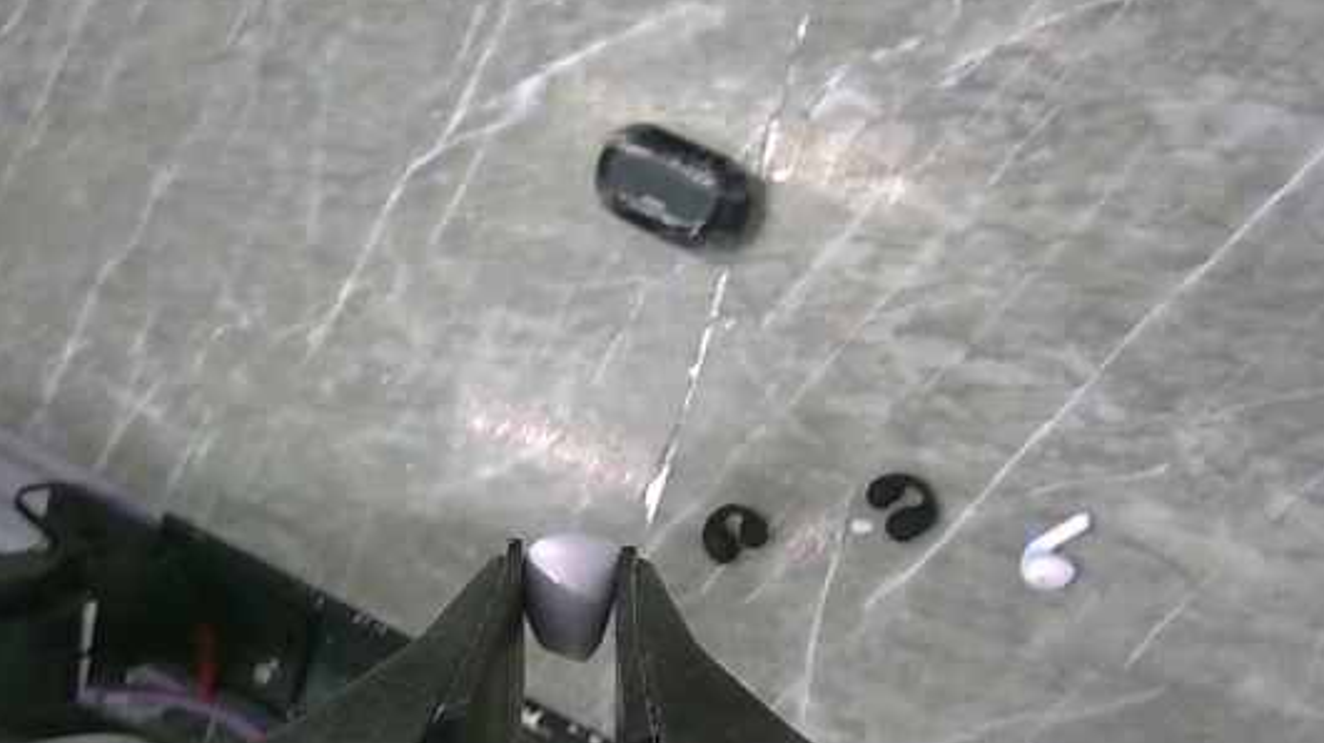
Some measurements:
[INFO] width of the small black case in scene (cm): 3.7
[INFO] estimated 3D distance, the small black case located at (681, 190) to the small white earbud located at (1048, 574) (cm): 19.8
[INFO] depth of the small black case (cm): 37.9
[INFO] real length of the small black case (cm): 6.6
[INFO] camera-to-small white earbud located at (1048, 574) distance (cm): 35.4
